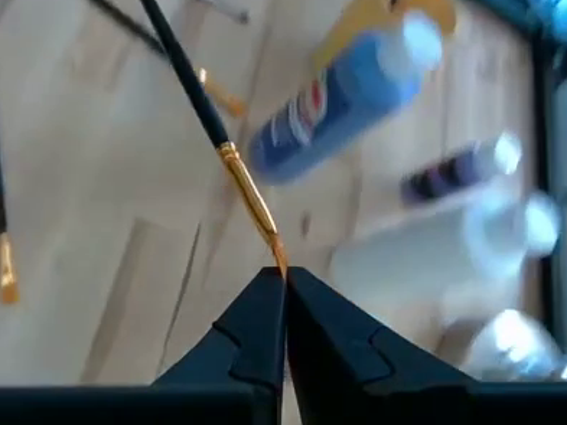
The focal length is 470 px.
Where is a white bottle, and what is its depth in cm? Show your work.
Pixel: (468, 245)
Opposite edges: (435, 216), (459, 284)
Span in the image = √((459 - 435)² + (284 - 216)²) = 72 px
Real span ≈ 4.2 cm
Depth = focal length × real span / span in the image = 470 × 4.2 / 72 = 27.4 cm
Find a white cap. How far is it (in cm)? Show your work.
Pixel: (410, 55)
Opposite edges: (385, 71), (437, 26)
Span in the image = √((437 - 385)² + (71 - 26)²) = 69 px
Real span ≈ 3.6 cm
Depth = focal length × real span / span in the image = 470 × 3.6 / 69 = 24.5 cm
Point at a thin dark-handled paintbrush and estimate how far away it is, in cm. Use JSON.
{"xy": [6, 260], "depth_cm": 27.8}
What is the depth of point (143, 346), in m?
0.30
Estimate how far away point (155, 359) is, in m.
0.30
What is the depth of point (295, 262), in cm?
36.4
